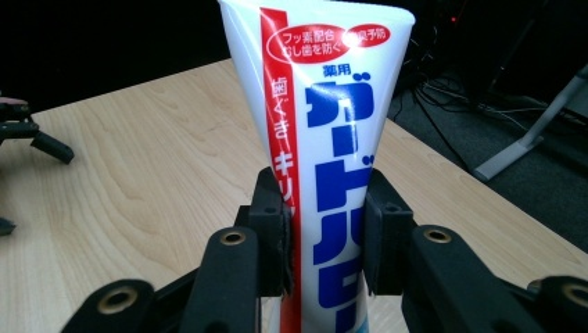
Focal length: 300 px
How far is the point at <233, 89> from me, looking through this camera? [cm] 48.0 cm
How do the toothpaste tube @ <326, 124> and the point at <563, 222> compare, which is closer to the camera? the toothpaste tube @ <326, 124>
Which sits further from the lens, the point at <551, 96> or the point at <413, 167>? the point at <551, 96>
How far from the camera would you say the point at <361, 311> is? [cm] 9.3 cm
